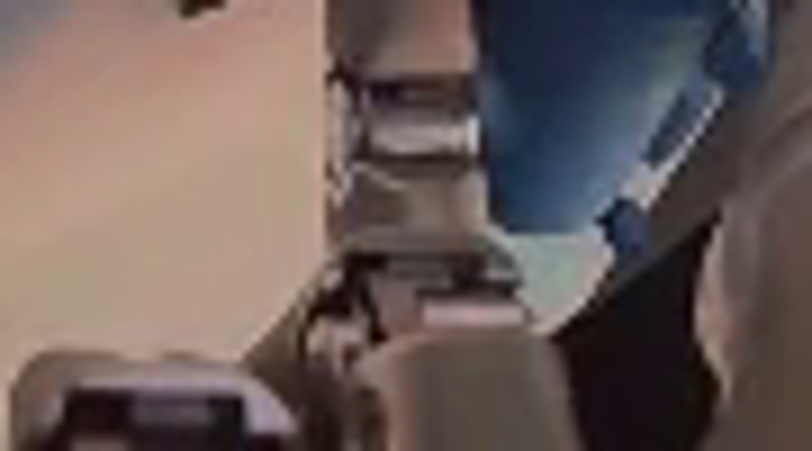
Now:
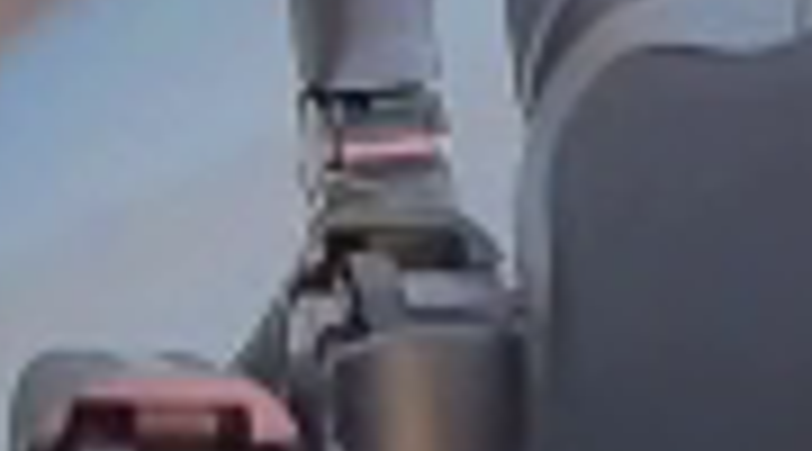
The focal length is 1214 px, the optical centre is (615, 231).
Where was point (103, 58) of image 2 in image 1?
out of view
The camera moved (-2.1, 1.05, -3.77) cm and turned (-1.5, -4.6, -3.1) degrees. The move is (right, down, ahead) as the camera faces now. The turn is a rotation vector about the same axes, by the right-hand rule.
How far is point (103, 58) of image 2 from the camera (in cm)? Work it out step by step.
Same point in image 1: out of view, so can't triangulate
Depth by eye ≈ 14.9 cm
